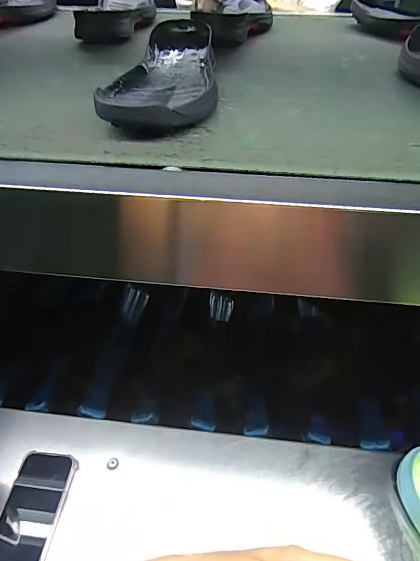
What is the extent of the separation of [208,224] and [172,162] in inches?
9.52

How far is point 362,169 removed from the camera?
1.087ft

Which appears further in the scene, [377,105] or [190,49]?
[190,49]

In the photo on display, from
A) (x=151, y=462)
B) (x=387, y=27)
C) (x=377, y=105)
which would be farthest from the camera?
(x=387, y=27)

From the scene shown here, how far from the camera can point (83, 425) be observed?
59.5 cm

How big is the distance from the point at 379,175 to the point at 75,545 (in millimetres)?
557

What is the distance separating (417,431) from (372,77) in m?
0.560

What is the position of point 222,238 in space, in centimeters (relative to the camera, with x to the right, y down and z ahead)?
(2.0, -6.5, 59.0)

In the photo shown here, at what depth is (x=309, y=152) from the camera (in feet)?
1.155

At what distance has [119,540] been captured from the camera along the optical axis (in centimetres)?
50.5

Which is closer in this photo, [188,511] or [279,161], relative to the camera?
[279,161]

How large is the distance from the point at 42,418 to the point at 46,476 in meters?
0.097

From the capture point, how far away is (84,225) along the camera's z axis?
1.748 feet

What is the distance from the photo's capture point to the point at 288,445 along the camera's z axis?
0.575 meters

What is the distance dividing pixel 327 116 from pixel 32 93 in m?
0.360

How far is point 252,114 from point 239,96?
63 millimetres

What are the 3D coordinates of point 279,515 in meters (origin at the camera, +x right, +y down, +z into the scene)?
(0.095, 0.322, 0.524)

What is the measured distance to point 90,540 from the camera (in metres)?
0.496

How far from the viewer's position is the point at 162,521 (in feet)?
1.719

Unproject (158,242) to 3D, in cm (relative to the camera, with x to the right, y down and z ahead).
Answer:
(-7.9, -5.8, 58.1)

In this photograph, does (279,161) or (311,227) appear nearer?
(279,161)

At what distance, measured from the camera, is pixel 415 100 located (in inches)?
18.06

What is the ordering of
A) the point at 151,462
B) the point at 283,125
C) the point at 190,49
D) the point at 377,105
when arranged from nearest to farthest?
the point at 283,125
the point at 377,105
the point at 190,49
the point at 151,462
